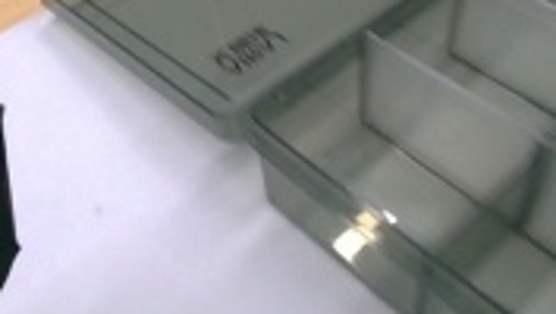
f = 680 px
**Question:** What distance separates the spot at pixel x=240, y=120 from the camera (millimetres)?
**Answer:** I'd say 194 mm.

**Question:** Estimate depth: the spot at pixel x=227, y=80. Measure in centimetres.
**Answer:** Depth: 24.6 cm.

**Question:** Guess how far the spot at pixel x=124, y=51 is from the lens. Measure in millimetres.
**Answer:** 262 mm or so.

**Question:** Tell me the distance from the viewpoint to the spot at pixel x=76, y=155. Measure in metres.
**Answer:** About 0.240 m.

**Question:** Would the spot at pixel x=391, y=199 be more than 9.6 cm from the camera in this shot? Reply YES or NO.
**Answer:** YES

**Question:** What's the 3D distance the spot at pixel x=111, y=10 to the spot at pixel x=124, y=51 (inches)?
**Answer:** Estimated: 1.3 in.

